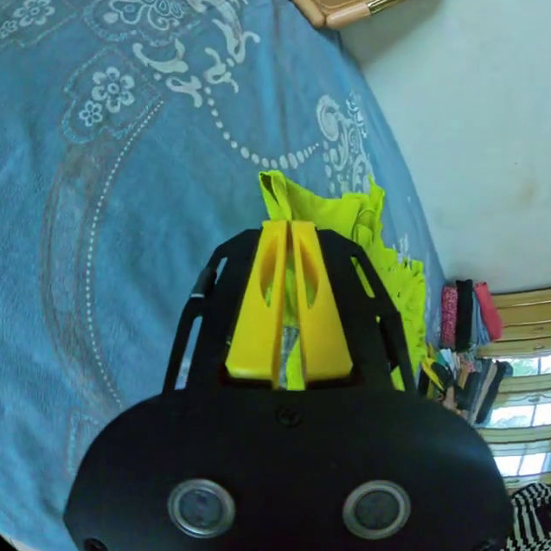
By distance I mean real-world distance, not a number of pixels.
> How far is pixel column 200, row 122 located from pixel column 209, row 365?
20.6 centimeters
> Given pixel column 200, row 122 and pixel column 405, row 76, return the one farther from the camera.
pixel column 405, row 76
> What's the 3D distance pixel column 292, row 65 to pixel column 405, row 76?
44.0 centimeters
